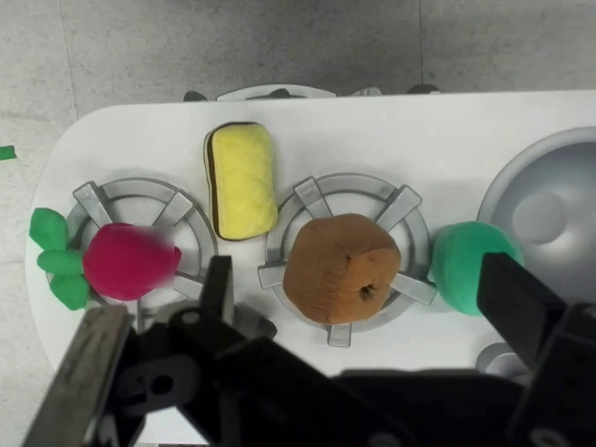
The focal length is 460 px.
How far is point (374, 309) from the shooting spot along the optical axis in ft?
1.017

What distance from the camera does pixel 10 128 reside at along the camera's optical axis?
2.699 feet

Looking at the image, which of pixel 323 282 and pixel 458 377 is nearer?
pixel 458 377

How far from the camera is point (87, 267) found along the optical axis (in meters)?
0.329

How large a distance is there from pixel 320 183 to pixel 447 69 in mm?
529

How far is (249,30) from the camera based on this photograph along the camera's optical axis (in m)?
0.784

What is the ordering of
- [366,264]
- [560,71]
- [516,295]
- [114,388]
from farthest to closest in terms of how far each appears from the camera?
1. [560,71]
2. [366,264]
3. [516,295]
4. [114,388]

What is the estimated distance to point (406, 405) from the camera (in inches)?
3.43

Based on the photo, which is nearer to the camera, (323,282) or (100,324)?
(100,324)

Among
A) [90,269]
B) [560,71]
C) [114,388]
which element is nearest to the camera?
[114,388]

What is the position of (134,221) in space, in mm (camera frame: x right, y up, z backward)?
(-136, 2, -371)

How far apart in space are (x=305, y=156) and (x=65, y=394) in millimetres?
295

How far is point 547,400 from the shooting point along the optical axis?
3.13 inches

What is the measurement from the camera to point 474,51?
770 millimetres

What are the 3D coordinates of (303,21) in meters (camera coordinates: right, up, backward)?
(0.008, 0.344, -0.778)

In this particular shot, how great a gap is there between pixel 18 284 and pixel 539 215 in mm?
906

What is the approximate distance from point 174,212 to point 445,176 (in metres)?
0.213

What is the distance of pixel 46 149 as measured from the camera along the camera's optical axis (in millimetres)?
828

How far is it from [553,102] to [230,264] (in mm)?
310

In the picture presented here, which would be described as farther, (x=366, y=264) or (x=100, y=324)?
(x=366, y=264)

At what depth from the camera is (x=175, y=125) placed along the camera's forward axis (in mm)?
364

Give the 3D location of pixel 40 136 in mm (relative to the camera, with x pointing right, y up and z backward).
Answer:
(-477, 161, -825)

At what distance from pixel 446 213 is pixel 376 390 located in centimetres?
29.9
